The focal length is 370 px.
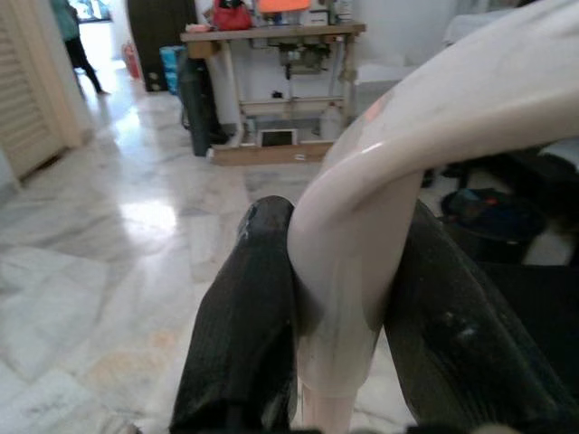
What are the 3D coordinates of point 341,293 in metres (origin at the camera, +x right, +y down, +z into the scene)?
(0.010, 0.015, 0.068)

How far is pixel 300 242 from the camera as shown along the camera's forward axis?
0.064 meters

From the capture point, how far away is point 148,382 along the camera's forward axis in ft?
3.117

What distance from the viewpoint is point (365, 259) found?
0.203ft

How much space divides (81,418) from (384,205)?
3.583ft

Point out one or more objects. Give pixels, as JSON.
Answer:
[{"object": "dustpan handle", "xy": [407, 145]}]

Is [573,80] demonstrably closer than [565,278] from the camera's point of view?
Yes

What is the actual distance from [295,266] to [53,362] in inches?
48.40

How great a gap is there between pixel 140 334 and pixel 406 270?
1176 millimetres

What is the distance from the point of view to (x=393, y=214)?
0.194 feet

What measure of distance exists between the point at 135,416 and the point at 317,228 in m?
1.024

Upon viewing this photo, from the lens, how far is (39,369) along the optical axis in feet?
3.286

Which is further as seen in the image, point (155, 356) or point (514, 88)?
point (155, 356)

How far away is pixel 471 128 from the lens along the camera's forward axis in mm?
64

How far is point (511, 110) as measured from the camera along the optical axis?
0.059 meters

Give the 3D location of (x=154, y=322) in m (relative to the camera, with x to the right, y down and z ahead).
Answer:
(-0.419, 0.343, 1.126)

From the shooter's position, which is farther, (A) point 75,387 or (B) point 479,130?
(A) point 75,387

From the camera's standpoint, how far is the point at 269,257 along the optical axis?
2.74 inches
